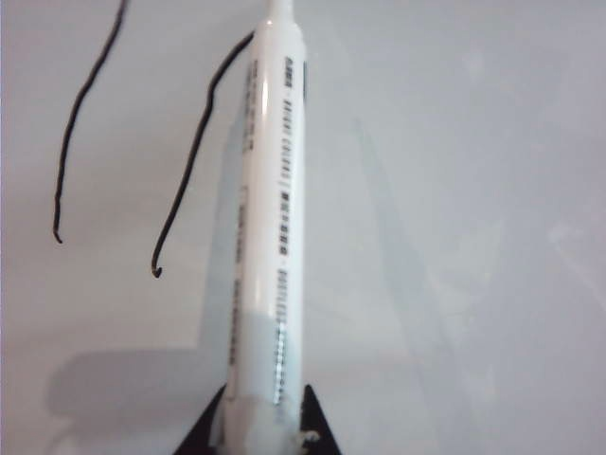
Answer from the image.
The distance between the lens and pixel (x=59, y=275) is 8in.
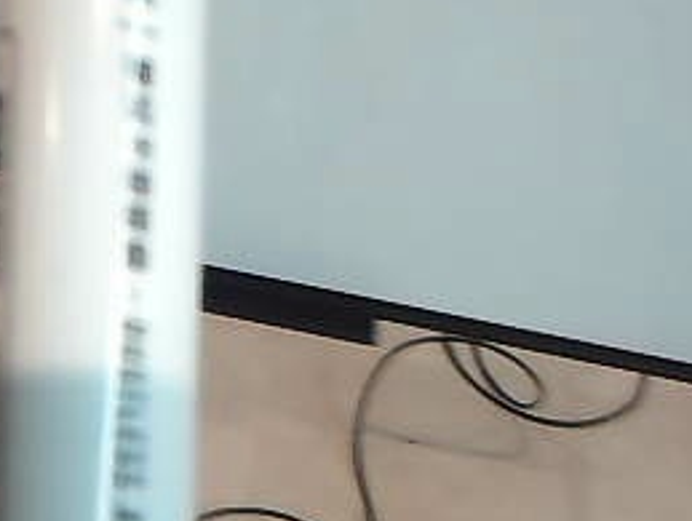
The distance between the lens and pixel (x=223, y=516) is 57in.
